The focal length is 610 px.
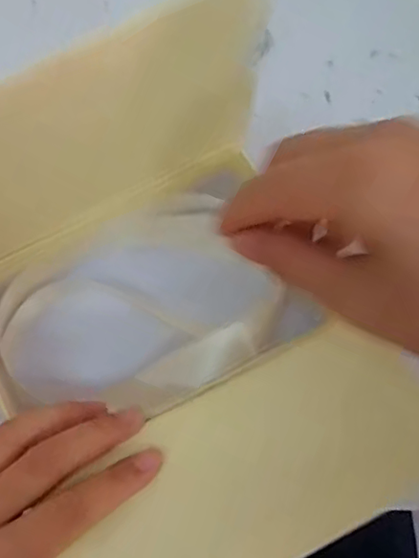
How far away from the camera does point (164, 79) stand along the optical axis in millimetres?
234

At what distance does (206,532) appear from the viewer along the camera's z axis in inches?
8.90

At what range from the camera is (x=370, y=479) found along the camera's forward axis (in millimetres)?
223

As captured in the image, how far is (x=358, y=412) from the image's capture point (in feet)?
0.763

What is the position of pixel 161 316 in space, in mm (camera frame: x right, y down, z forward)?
(-28, 22, 327)

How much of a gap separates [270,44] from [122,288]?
185mm

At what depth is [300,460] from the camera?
0.233 m

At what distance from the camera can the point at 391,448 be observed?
226 mm

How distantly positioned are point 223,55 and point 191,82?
0.61 inches

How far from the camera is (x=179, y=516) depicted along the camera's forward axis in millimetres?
231

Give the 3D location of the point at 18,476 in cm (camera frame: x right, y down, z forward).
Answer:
(-7.5, 7.7, 22.4)

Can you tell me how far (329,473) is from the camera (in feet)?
0.743

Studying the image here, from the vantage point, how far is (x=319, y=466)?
229 millimetres

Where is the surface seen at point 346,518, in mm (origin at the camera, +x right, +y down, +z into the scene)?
(48, 87, 218)
